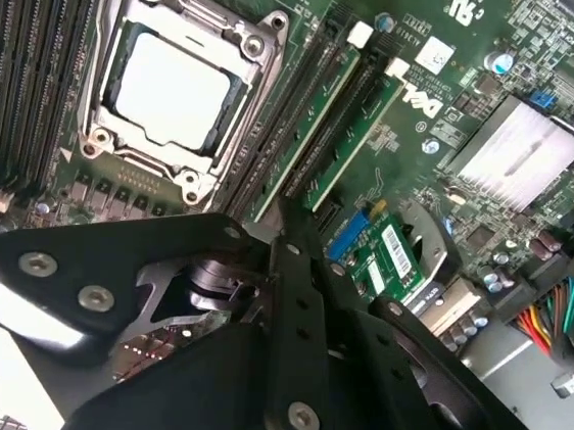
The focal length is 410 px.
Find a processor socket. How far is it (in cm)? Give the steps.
Position in the image: (183, 76)
Opposite edges: (98, 44), (256, 118)
Apparent size = sqrt((256 - 98)^2 + (118 - 44)^2) = 174 px
Real size ≈ 7.5 cm
Depth = focal length * real size / apparent size = 410 * 7.5 / 174 = 17.7 cm
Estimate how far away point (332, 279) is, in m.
0.12
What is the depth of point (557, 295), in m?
0.22
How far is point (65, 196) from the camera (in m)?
0.22
